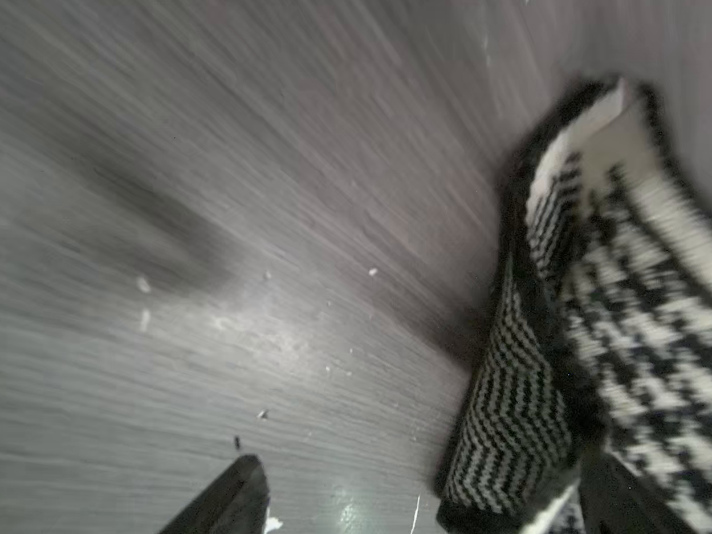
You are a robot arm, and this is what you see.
the point at x=261, y=166 depth: 11.0 centimeters
the point at x=579, y=27 camera range: 12.9 centimeters
the point at x=299, y=287 → the point at x=442, y=268 length: 5.9 centimeters
far object the point at x=422, y=479 vs the point at x=122, y=274: the point at x=422, y=479
3D dist the point at x=261, y=166 to the point at x=422, y=479: 19.8 centimeters
the point at x=442, y=268 camera range: 15.5 centimeters
depth at the point at x=299, y=287: 13.2 centimeters
Euclidean the point at x=122, y=274–the point at x=103, y=492: 7.5 centimeters
